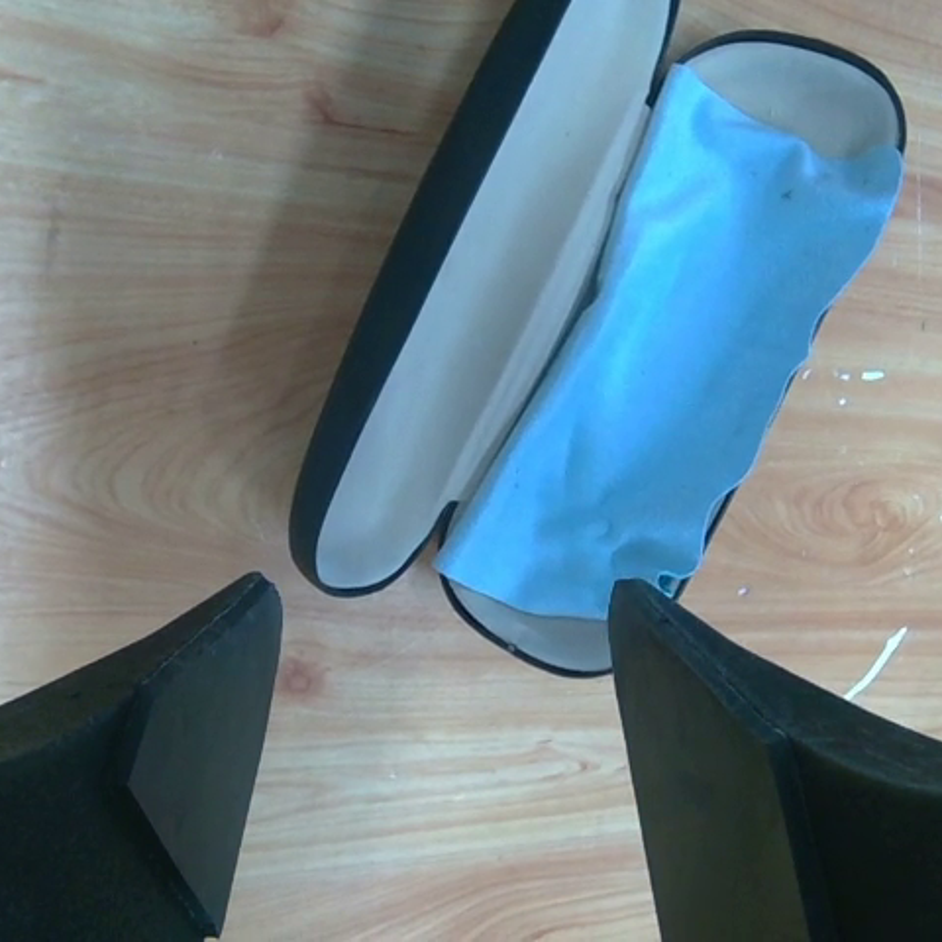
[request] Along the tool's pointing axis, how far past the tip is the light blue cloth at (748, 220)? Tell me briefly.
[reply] Close to 9.9 cm.
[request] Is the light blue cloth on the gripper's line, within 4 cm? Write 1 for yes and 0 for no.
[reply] 0
